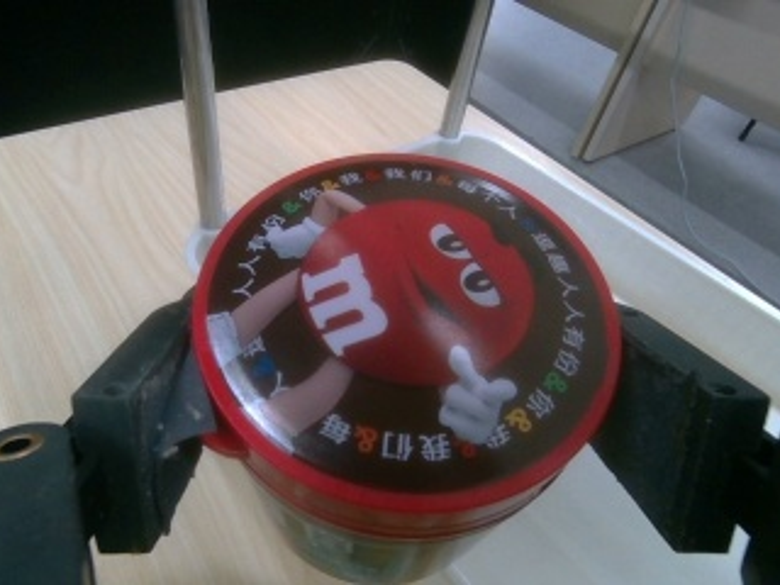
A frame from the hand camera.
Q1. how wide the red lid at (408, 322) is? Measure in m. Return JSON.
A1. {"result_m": 0.063}

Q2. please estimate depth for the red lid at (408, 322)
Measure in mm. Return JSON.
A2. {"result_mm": 78}

